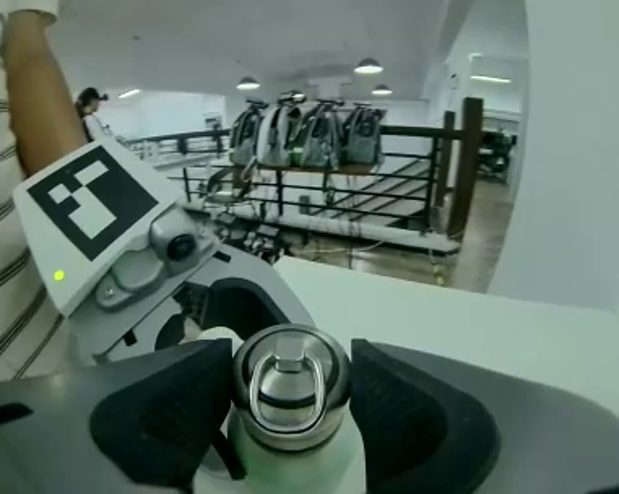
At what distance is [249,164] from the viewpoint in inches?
62.16

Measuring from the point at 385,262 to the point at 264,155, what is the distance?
1.262m

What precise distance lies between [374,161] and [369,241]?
2.462 ft

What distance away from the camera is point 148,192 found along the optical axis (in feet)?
0.418

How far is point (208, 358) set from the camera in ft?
0.271

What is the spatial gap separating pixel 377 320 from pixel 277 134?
57.32 inches

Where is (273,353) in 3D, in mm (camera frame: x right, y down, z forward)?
(-14, 43, 96)

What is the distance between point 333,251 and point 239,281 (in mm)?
1922

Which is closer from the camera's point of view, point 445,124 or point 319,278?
point 319,278

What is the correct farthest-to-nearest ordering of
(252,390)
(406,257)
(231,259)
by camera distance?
(406,257) > (231,259) > (252,390)

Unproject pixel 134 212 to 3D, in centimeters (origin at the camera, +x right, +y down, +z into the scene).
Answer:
(-10.0, -1.8, 12.0)

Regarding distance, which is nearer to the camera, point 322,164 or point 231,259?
point 231,259

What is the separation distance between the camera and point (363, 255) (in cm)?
205.1

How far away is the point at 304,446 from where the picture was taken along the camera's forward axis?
0.300ft

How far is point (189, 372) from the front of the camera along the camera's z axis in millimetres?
71

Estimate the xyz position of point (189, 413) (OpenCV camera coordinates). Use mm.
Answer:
(-39, 57, 69)

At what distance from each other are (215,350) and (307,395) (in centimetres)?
4.0

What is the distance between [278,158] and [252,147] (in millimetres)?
222

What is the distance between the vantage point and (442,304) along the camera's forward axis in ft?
1.084

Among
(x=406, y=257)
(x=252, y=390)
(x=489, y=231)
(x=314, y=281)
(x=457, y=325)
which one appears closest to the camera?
(x=252, y=390)

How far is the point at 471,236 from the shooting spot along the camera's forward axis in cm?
248.6

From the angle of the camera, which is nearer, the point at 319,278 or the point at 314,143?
the point at 319,278

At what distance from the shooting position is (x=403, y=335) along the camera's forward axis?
0.286 m
